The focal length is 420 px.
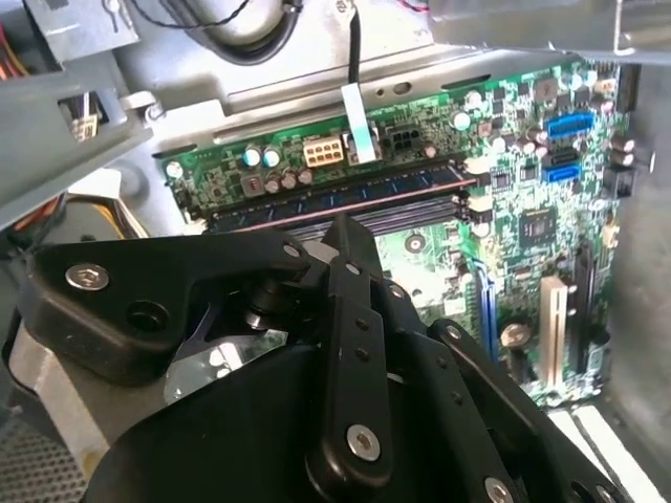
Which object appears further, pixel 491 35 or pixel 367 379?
pixel 491 35

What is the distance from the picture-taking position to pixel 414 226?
0.231 metres

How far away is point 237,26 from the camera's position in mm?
199

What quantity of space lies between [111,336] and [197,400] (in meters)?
0.016

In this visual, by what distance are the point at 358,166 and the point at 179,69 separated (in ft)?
0.334

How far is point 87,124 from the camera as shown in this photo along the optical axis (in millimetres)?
173

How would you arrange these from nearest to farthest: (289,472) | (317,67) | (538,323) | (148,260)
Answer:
(289,472) < (148,260) < (317,67) < (538,323)

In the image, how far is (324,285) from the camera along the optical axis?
4.46 inches

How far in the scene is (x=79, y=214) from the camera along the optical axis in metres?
0.236

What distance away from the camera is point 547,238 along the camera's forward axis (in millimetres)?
243

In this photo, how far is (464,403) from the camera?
81mm

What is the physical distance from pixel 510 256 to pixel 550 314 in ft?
0.149

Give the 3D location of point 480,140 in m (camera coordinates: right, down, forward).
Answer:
(0.076, -0.057, 0.216)

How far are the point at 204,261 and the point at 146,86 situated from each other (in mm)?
161

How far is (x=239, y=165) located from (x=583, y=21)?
0.165m

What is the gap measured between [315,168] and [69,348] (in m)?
0.161

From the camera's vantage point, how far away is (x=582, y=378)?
0.299 metres

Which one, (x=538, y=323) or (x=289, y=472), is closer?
(x=289, y=472)

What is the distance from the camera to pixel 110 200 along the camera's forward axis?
0.725 feet

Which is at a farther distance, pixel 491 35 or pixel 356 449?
pixel 491 35

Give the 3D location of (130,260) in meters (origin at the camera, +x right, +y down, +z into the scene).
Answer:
(-0.039, 0.002, 0.078)

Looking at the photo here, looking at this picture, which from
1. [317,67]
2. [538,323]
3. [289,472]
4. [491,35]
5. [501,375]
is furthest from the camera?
[538,323]

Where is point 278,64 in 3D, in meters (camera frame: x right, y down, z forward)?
(-0.028, -0.094, 0.208)
